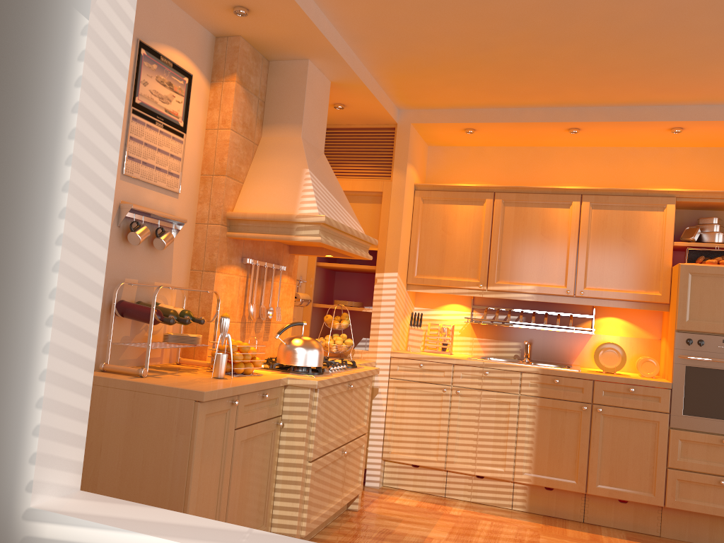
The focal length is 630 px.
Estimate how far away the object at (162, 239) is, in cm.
293.1
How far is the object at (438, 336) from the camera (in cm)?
474.9
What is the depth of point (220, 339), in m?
2.697
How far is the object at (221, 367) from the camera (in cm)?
275.0
